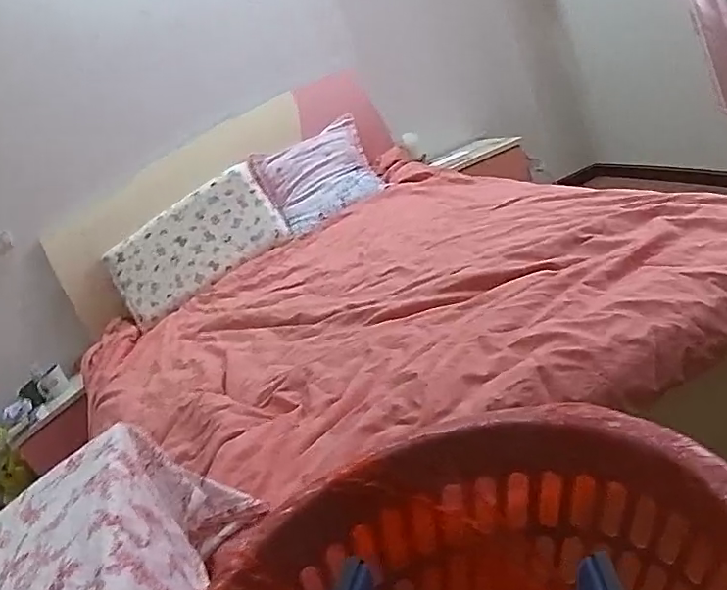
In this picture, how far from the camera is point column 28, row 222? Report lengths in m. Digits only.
2.26
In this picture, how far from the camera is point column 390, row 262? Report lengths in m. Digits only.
1.55
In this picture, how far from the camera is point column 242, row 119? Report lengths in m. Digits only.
2.44
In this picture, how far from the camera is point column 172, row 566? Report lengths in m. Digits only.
0.41
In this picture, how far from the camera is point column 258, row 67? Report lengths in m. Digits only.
2.49
